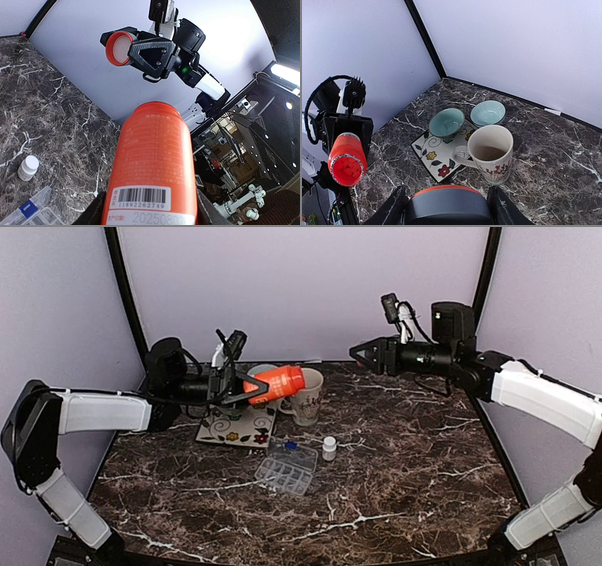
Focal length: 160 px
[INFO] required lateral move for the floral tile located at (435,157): Left
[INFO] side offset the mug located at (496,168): 9.6 centimeters to the right
